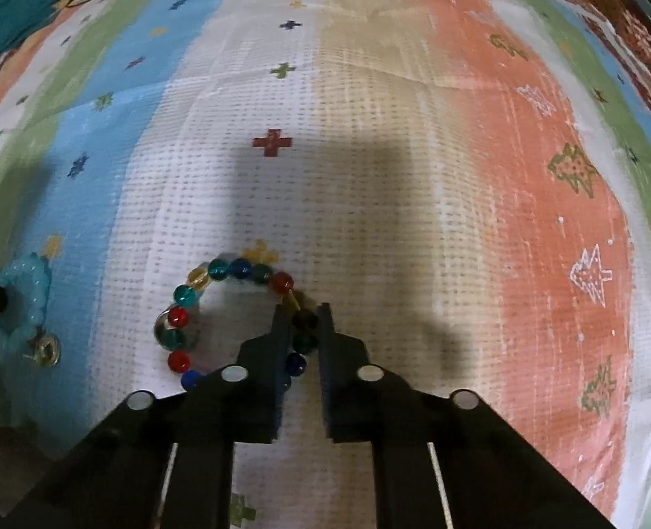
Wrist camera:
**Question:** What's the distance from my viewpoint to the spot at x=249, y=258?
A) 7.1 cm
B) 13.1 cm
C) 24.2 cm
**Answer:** B

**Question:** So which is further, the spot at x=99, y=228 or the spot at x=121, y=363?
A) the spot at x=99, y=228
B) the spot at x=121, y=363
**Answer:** A

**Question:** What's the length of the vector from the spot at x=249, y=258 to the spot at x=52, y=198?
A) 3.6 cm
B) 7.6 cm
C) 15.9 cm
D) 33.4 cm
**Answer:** C

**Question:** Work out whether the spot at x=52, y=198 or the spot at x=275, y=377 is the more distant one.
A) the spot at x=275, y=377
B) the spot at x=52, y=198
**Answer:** B

